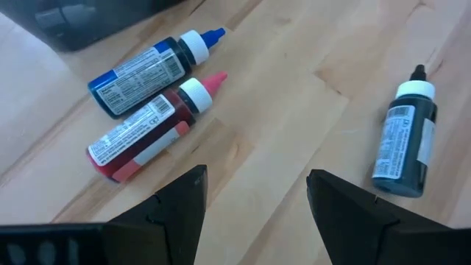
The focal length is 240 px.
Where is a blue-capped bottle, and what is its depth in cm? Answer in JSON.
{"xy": [131, 82], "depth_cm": 17.8}
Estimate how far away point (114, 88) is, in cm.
17.5
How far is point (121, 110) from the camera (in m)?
0.182
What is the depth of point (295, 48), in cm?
23.4
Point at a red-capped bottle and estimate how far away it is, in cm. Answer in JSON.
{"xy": [129, 146], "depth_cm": 16.5}
